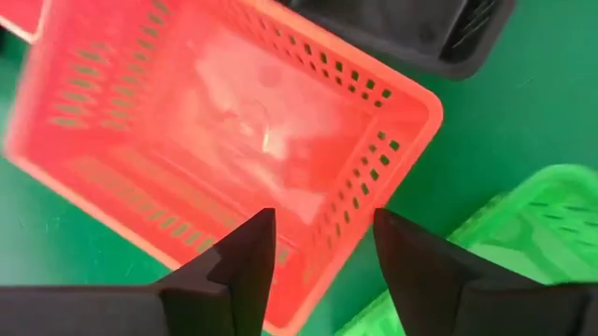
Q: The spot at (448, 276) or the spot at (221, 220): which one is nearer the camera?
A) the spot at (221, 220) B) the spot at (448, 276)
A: B
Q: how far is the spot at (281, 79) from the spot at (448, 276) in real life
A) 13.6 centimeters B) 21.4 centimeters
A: A
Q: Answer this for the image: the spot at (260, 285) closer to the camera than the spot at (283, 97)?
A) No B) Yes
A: B
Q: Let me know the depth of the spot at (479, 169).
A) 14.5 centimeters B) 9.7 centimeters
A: A
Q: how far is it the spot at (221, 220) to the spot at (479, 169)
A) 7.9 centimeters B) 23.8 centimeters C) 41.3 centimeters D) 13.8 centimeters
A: D
